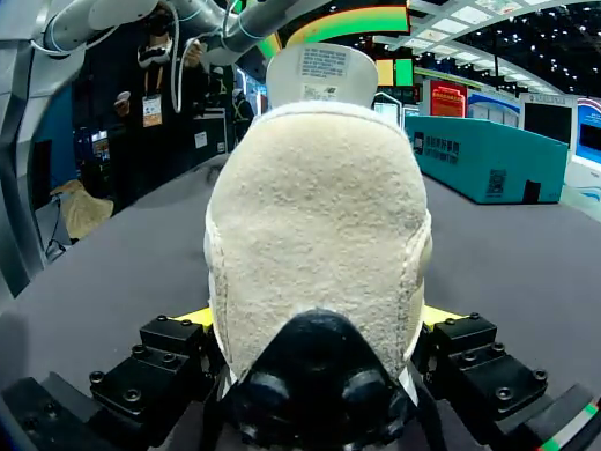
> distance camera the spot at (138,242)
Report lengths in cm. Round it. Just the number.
25
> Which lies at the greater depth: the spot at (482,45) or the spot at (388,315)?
spot at (482,45)
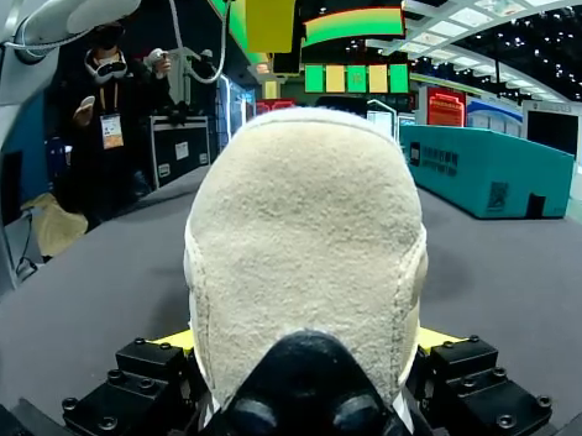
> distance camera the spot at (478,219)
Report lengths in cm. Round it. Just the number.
33
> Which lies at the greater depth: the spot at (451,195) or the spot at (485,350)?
spot at (451,195)
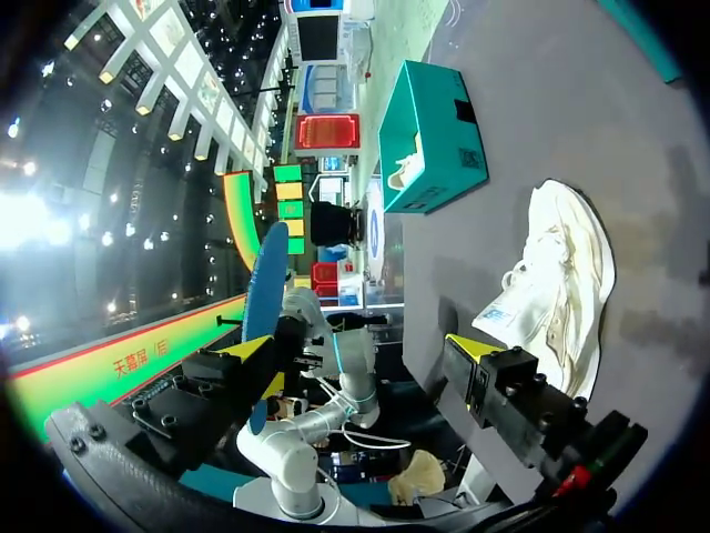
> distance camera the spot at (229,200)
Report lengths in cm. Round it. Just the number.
662
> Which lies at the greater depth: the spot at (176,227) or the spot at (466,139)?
spot at (176,227)
